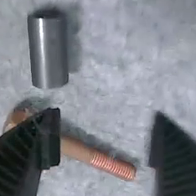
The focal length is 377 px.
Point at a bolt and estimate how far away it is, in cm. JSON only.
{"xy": [96, 161], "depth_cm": 19.9}
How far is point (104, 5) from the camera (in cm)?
18.0
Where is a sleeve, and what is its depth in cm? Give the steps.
Position in the image: (48, 48)
Edge pixels: (47, 7), (49, 88)
Span in pixels = √((49 − 47)² + (88 − 7)²) = 81 px
Physical span ≈ 3.9 cm
Depth = focal length × physical span / span in pixels = 377 × 3.9 / 81 = 18.2 cm
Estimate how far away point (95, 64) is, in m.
0.190
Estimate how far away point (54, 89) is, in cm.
19.4
